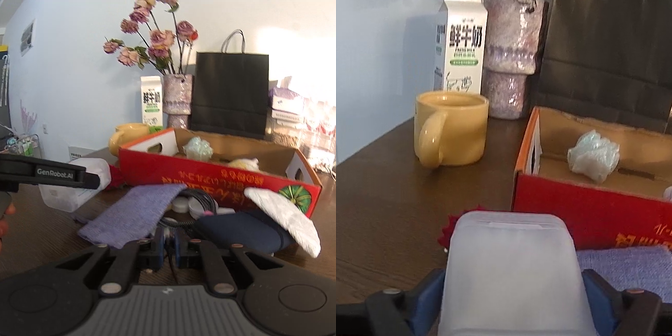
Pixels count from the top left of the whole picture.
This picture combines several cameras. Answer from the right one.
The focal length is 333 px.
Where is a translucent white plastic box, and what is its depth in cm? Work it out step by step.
Pixel: (515, 280)
Opposite edges: (443, 290), (587, 295)
Apparent size = sqrt((587 - 443)^2 + (295 - 290)^2) = 144 px
Actual size ≈ 5.2 cm
Distance from the camera = focal length * actual size / apparent size = 333 * 5.2 / 144 = 12.0 cm
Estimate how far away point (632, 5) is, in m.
0.506
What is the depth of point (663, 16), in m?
0.495
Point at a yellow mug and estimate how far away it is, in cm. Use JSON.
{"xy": [452, 129], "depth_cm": 39.0}
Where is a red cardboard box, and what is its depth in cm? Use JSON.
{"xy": [650, 218], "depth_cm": 25.1}
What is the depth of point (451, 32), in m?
0.508
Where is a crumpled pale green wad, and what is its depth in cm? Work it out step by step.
Pixel: (592, 158)
Opposite edges: (574, 145), (614, 170)
Apparent size = sqrt((614 - 574)^2 + (170 - 145)^2) = 47 px
Actual size ≈ 6.0 cm
Distance from the camera = focal length * actual size / apparent size = 333 * 6.0 / 47 = 42.5 cm
